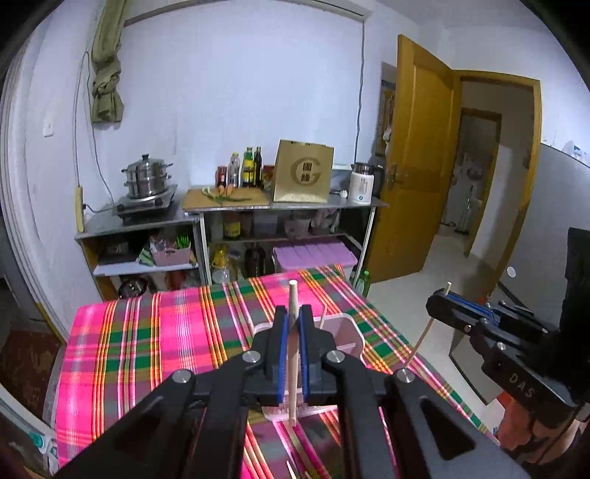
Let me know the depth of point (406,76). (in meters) 0.99 meters.
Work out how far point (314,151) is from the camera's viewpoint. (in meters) 1.04 meters.
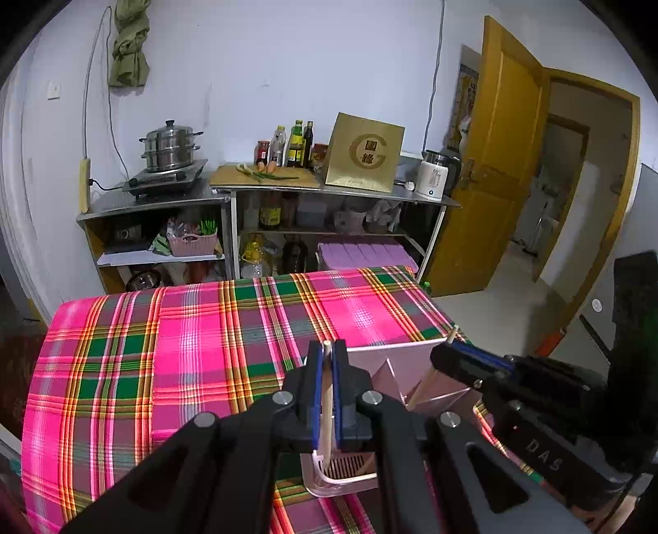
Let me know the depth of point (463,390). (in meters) 0.18 meters.
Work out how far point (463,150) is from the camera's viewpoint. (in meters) 1.10 meters.
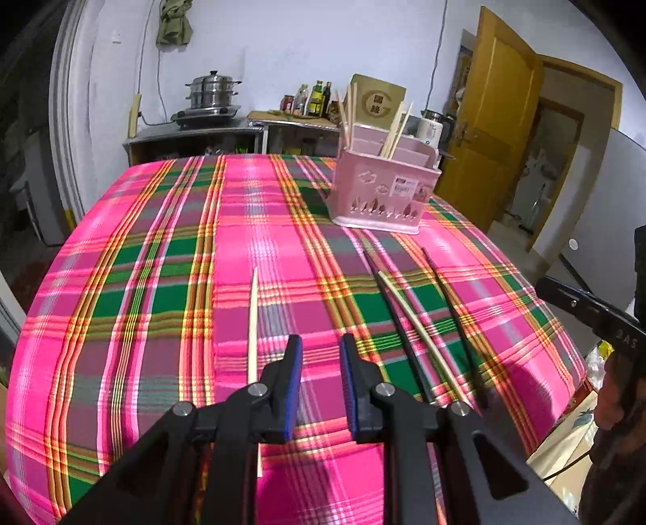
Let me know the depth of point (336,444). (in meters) 0.14 meters.
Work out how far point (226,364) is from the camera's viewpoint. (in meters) 0.17 meters.
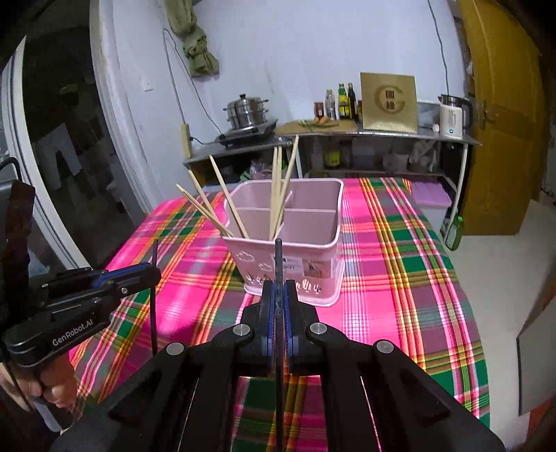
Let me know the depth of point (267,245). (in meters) 0.24 meters.
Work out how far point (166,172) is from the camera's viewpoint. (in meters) 1.15 meters.
